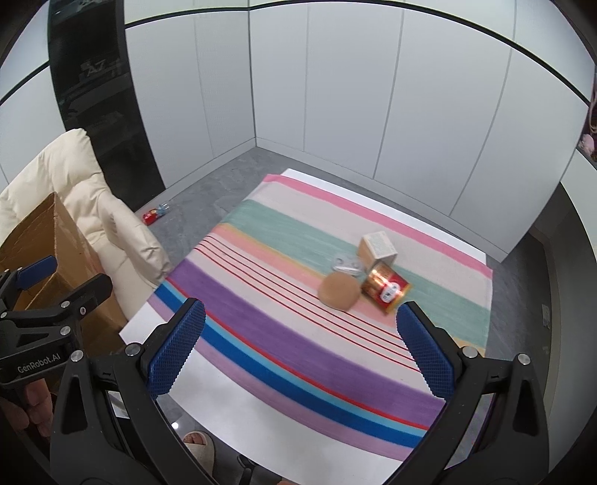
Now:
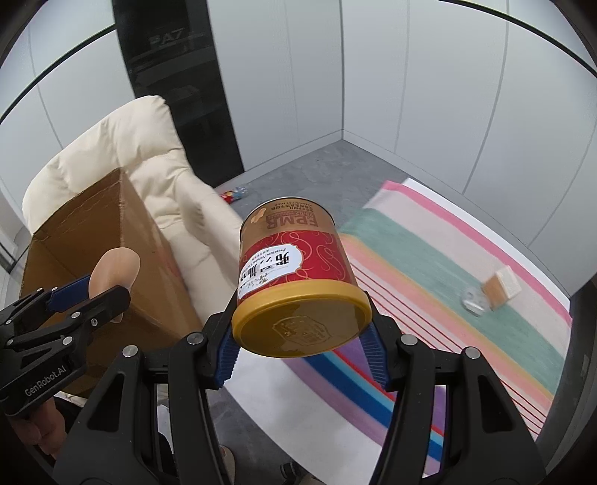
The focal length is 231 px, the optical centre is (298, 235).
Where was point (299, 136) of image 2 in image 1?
[214, 149]
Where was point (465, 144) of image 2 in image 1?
[369, 132]
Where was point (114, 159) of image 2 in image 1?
[50, 187]
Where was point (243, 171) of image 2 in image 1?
[164, 188]
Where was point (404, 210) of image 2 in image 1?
[278, 197]
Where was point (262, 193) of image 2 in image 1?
[183, 207]
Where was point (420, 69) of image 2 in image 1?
[321, 70]
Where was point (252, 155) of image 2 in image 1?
[172, 172]
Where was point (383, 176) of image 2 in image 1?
hidden
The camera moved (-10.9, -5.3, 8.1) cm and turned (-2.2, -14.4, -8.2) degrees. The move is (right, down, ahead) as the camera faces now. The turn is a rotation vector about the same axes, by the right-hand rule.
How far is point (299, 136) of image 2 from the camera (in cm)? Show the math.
Match in image 1: (214, 149)
Lens distortion: too large to triangulate
Depth ≈ 126.7 cm
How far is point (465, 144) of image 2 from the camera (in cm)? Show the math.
Match in image 1: (369, 132)
Lens distortion: too large to triangulate
Depth ≈ 79.8 cm
